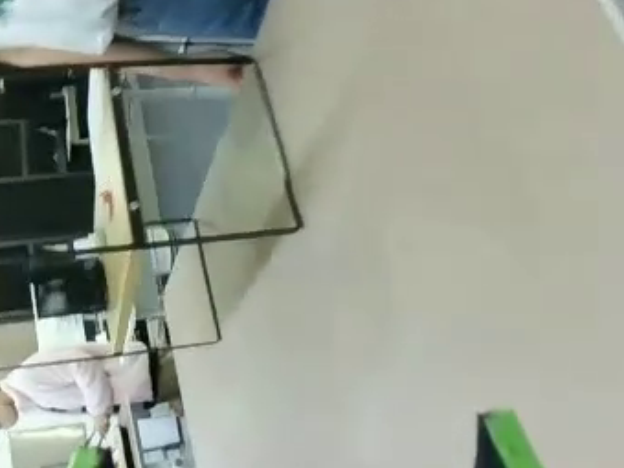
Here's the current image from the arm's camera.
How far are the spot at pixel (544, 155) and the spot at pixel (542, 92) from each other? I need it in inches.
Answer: 1.3 inches.
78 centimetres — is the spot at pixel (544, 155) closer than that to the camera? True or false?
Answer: True.
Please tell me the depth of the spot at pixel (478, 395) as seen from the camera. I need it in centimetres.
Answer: 44.0 centimetres.
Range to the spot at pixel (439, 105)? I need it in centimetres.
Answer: 45.7 centimetres.
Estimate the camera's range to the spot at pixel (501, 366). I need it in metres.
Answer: 0.410 metres.
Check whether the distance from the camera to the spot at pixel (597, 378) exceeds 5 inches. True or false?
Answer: True.
